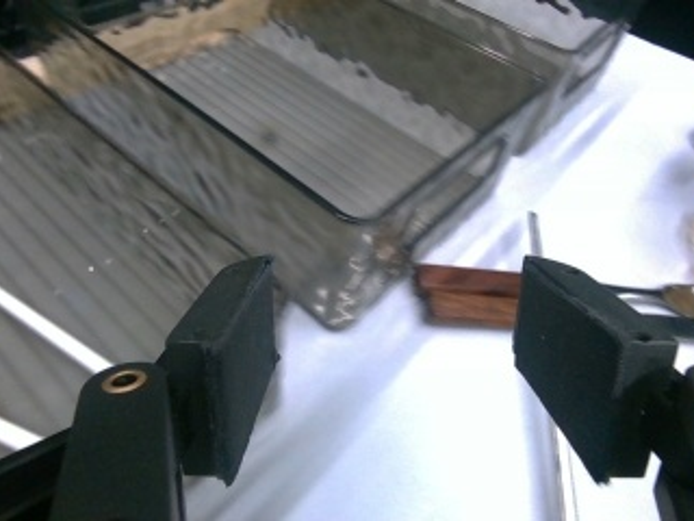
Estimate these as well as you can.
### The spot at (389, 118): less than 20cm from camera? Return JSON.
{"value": false}

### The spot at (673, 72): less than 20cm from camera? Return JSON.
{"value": false}

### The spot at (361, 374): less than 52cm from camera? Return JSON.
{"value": true}

